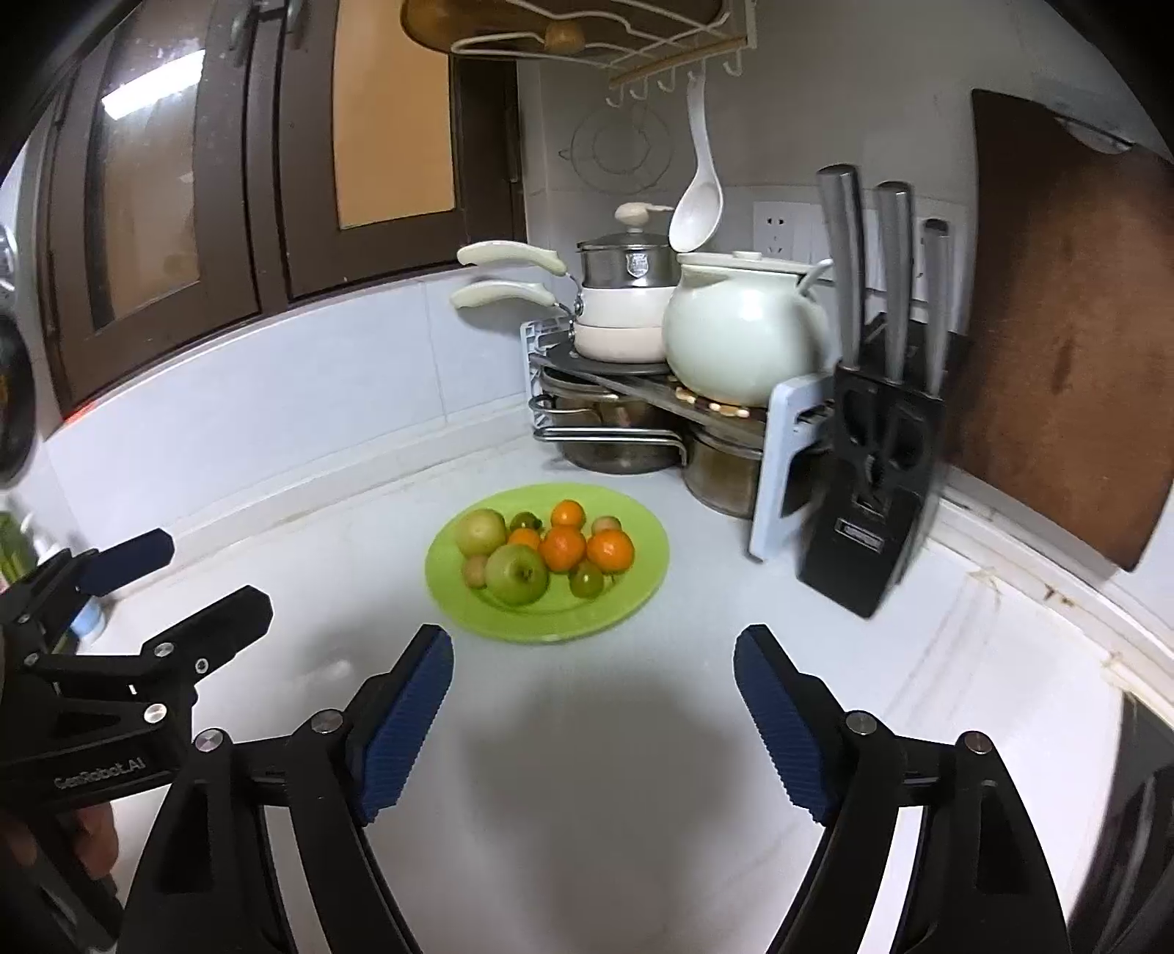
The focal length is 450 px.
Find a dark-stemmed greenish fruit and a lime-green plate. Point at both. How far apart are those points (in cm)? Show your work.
Dark-stemmed greenish fruit: pixel (515, 571), depth ~ 34.8 cm
Lime-green plate: pixel (560, 617), depth ~ 34.1 cm
Offset across the image ~ 5.0 cm
Depth offset = 34.8 - 34.1 = 0.7 cm
Total distance = sqrt(offset across the image**2 + depth offset**2) = sqrt(5.0**2 + 0.7**2) = 5.0 cm
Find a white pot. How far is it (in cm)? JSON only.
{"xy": [743, 319], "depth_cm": 31.9}
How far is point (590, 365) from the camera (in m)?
0.50
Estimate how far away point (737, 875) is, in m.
0.18
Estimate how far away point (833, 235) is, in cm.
20.4
